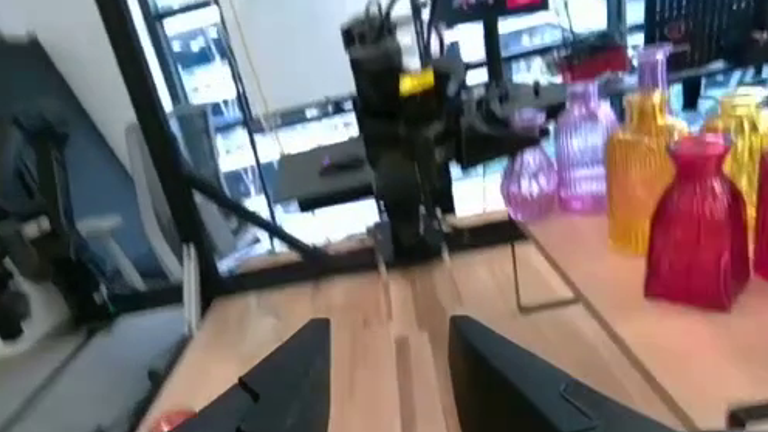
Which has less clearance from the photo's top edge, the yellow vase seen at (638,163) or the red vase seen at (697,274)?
The yellow vase
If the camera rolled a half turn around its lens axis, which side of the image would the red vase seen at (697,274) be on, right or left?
Left
